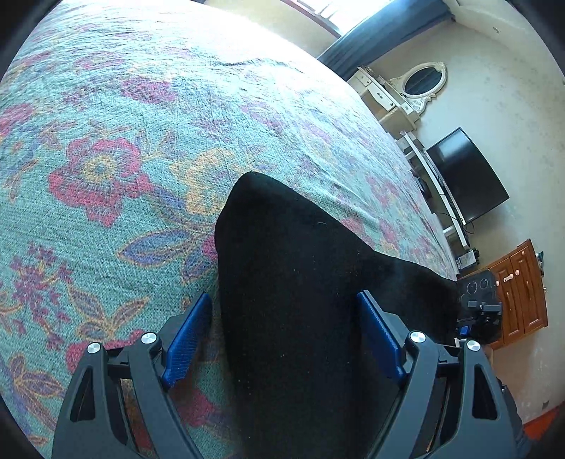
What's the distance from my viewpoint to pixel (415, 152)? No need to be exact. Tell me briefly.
Roughly 1648 mm from the viewpoint.
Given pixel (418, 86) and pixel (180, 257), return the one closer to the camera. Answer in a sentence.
Pretty sure it's pixel (180, 257).
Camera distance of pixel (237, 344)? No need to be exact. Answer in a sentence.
Pixel (237, 344) sits about 102 mm away.
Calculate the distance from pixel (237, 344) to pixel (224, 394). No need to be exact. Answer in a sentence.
It's about 33 mm.
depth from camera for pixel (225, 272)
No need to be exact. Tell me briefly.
116 mm.
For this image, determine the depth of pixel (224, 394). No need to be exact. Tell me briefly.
Depth: 93 mm.
